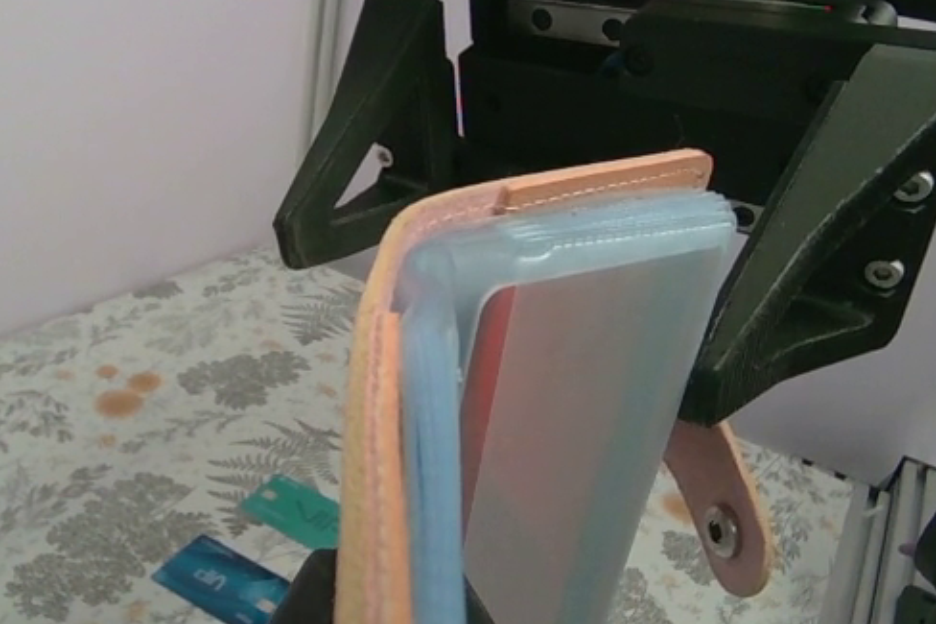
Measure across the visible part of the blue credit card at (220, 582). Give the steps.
Real size: about 4.4 cm
Edge pixels: (205, 609), (236, 554)
Size in the image = sqrt((236 - 205)^2 + (609 - 554)^2) = 63 px
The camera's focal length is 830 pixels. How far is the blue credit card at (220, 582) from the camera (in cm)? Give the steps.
Distance from the camera = focal length * real size / size in the image = 830 * 4.4 / 63 = 58.0 cm
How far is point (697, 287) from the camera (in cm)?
12.2
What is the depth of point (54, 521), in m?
0.579
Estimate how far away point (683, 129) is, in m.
0.199
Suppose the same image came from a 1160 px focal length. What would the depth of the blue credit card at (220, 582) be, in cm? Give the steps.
Distance from the camera = focal length * real size / size in the image = 1160 * 4.4 / 63 = 81.0 cm
